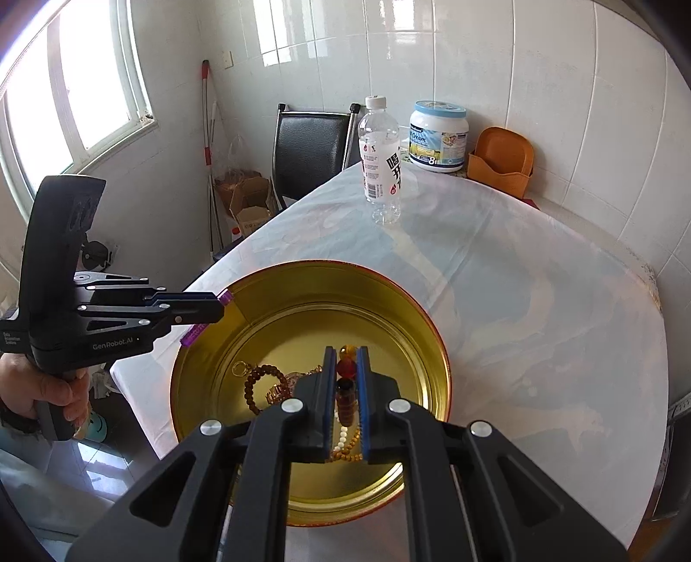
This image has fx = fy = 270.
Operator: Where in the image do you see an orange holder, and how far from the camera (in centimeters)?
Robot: column 501, row 162, 50 centimeters
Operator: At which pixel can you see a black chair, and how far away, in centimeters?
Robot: column 309, row 147, 83 centimeters
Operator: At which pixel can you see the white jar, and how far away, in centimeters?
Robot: column 439, row 136, 48 centimeters
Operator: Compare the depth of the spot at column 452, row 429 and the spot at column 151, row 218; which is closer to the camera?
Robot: The spot at column 452, row 429.
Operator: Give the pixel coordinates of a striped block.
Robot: Can't see any striped block.
